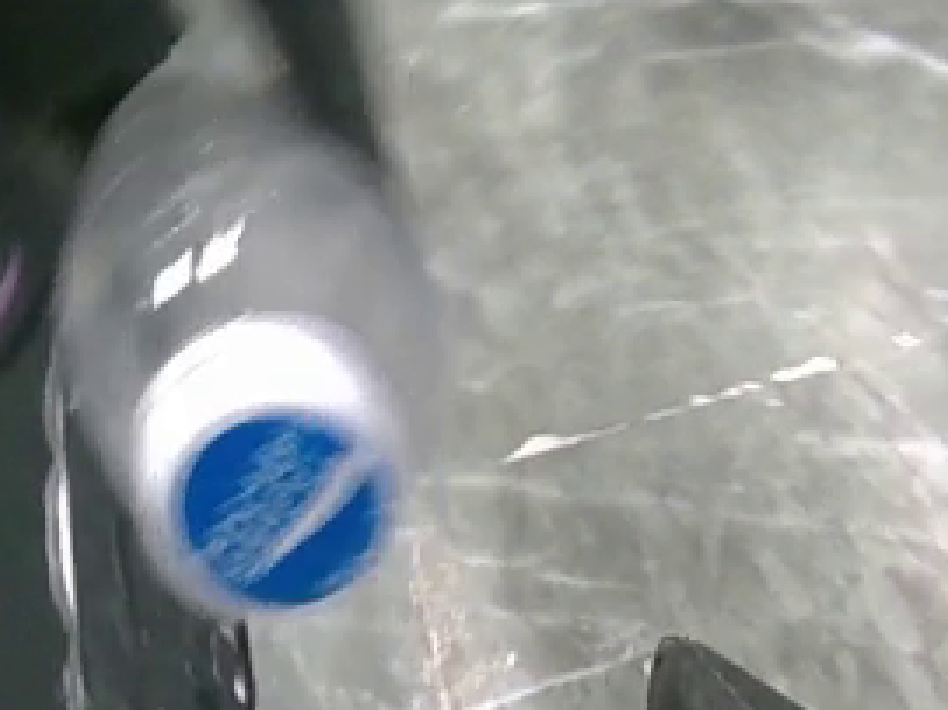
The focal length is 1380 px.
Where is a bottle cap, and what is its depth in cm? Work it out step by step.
Position in the image: (267, 452)
Opposite edges: (138, 465), (400, 465)
Size in pixels = 400 - 138 = 262 px
Real size: about 3.0 cm
Distance = focal length * real size / size in pixels = 1380 * 3.0 / 262 = 15.8 cm
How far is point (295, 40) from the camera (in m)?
0.23
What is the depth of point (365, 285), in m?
0.20
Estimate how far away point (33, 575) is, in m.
0.52
